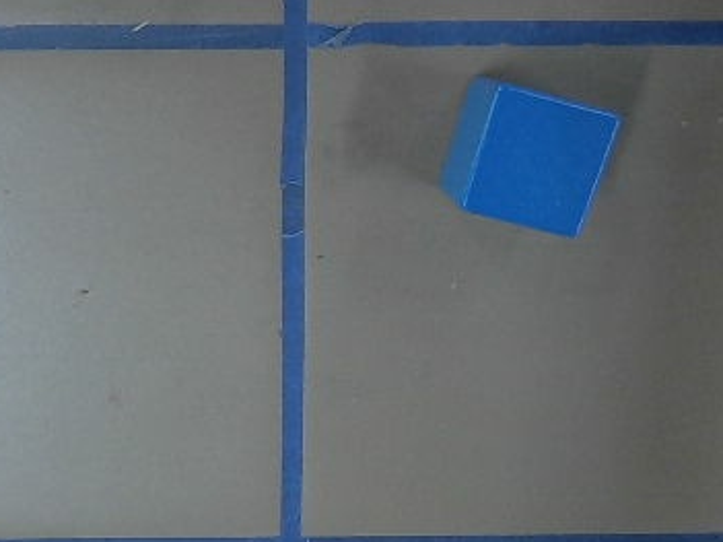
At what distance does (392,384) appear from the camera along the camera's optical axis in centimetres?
44.3

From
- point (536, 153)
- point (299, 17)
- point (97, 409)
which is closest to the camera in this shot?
point (536, 153)

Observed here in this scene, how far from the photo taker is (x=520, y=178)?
1.218 ft

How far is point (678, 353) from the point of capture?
45.2 cm

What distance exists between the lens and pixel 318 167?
41.4 centimetres

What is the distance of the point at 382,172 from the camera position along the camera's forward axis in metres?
0.418

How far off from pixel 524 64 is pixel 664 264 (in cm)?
11.0

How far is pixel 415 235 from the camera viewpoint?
1.397 feet

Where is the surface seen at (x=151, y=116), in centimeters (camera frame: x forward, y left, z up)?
(40.2, 8.9, 6.5)

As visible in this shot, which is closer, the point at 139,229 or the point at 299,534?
the point at 139,229

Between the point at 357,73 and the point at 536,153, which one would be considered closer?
the point at 536,153

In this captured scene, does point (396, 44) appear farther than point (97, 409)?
No

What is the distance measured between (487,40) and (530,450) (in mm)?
189

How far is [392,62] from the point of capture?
0.406 metres

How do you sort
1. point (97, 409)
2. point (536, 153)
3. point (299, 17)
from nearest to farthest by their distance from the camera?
point (536, 153), point (299, 17), point (97, 409)

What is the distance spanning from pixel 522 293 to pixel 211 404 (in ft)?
0.493

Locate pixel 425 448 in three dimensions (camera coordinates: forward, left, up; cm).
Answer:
(45.3, -3.0, -8.4)

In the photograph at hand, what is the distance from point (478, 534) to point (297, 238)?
173mm

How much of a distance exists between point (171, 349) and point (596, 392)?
19.7 centimetres

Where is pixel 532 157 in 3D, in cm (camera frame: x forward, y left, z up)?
(37.0, -6.4, 4.2)

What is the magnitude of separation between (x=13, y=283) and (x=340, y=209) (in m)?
0.149

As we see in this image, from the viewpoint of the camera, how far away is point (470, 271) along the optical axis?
43.3 centimetres

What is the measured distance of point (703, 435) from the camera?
46.4 centimetres
